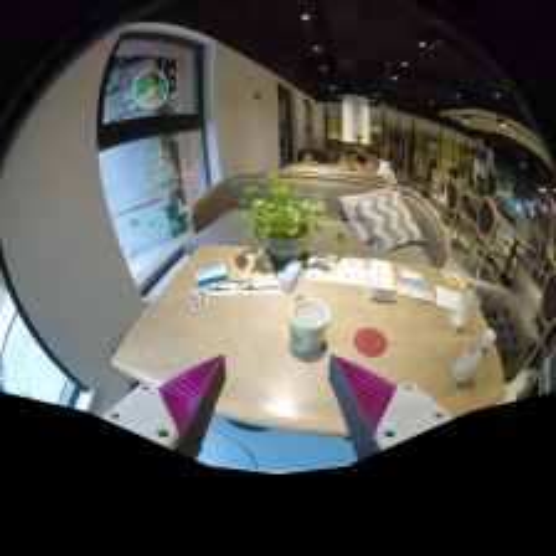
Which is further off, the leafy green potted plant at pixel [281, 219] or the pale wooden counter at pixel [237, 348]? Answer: leafy green potted plant
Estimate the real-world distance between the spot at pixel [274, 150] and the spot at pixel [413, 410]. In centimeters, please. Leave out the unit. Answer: 354.3
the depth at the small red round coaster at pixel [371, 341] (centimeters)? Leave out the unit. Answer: 49.1
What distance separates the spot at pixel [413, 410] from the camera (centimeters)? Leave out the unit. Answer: 7.1
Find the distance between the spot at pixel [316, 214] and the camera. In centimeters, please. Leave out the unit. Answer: 66.9
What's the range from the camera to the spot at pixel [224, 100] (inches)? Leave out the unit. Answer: 58.5
